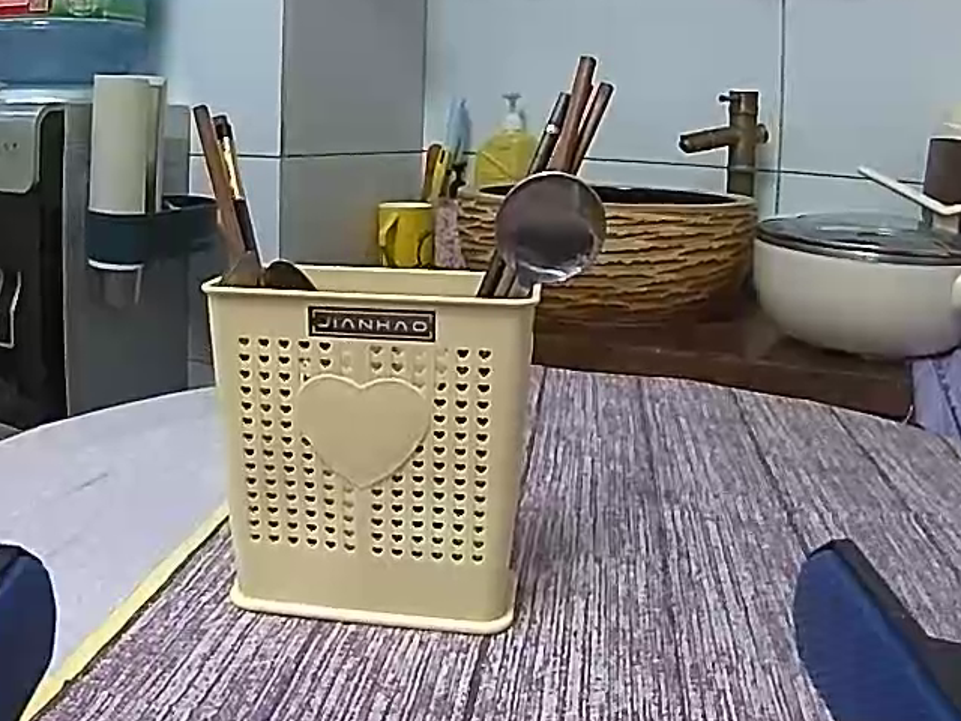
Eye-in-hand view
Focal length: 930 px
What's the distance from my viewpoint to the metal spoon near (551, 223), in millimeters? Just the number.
387

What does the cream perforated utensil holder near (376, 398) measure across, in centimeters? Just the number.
13.0

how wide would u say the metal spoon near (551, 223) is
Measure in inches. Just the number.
1.9

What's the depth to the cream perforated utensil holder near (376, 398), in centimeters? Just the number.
38.5

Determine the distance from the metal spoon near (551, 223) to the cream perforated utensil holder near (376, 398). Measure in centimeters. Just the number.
10.4

